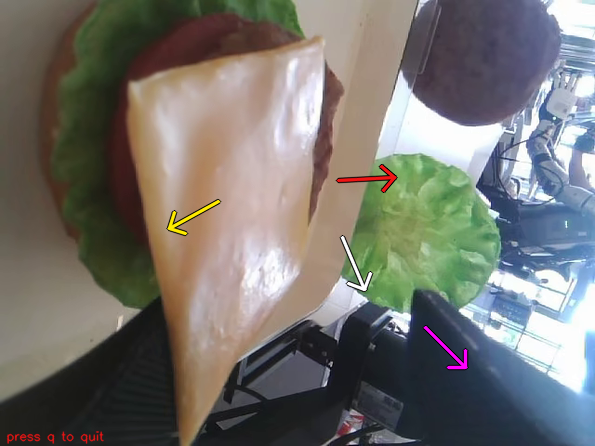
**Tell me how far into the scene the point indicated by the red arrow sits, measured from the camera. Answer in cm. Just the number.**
31.9

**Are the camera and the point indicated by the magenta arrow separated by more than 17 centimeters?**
No

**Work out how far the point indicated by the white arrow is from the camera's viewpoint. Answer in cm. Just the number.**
34.6

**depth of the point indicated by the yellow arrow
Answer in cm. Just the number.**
9.0

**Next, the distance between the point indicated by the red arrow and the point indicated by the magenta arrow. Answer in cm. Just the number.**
24.3

